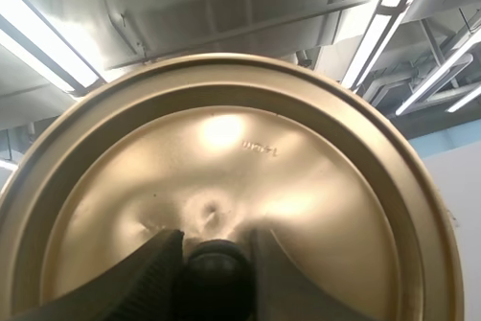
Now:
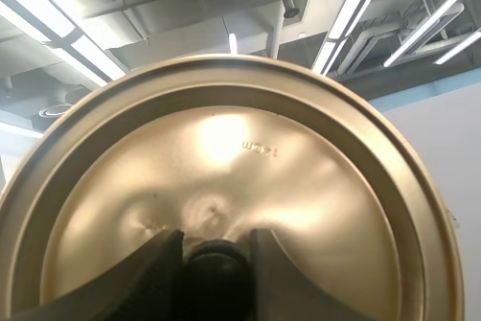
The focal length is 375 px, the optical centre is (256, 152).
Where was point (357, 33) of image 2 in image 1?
[369, 82]
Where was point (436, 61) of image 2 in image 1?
[448, 109]
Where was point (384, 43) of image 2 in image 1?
[396, 92]
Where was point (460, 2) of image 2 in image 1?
[469, 53]
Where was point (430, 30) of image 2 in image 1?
[441, 79]
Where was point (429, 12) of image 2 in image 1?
[439, 63]
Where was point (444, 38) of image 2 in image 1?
[455, 87]
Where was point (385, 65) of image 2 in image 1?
[397, 113]
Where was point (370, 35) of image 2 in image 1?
[381, 84]
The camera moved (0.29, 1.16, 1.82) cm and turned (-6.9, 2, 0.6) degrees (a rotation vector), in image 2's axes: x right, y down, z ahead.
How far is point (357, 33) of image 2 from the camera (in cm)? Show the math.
Same point in image 1: (369, 82)
Lens distortion: small
Corrected for the turn = (369, 82) rotated by (6.9, -2, -0.6) degrees = (357, 34)
Shift in y = 34 - 33 = 1 px, too small to triangulate
Estimated depth ≈ 451.3 cm
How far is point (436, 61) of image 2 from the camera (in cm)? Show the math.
Same point in image 1: (448, 109)
Lens distortion: small
Corrected for the turn = (448, 109) rotated by (6.9, -2, -0.6) degrees = (435, 62)
Shift in x = 435 - 436 = -1 px, too small to triangulate
Estimated depth ≈ 531.3 cm
